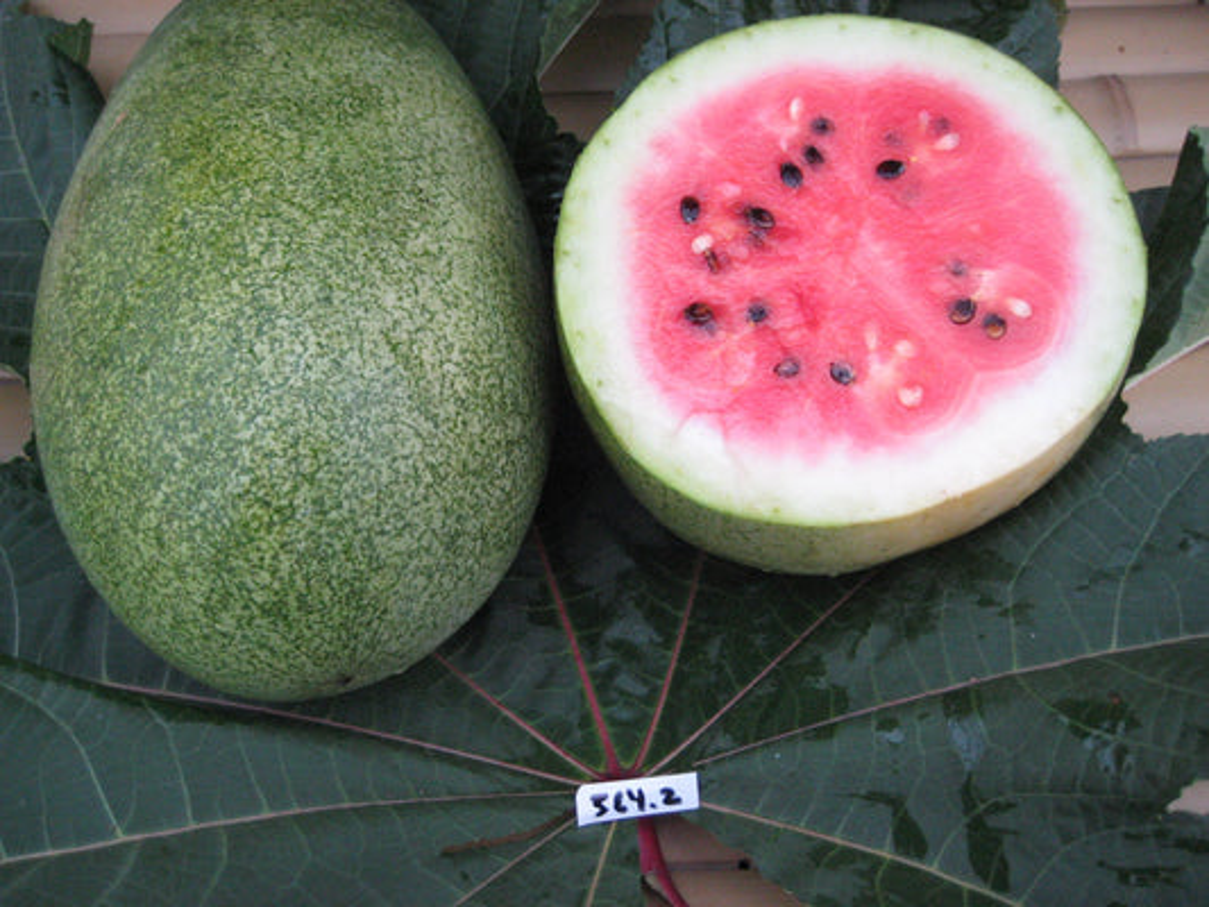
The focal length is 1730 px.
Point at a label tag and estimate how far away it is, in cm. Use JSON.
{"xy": [636, 799], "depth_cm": 54.1}
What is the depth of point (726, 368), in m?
0.515
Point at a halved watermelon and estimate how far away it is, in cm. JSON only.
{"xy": [842, 289], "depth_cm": 51.6}
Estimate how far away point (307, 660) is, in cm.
50.1
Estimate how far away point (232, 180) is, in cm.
49.3
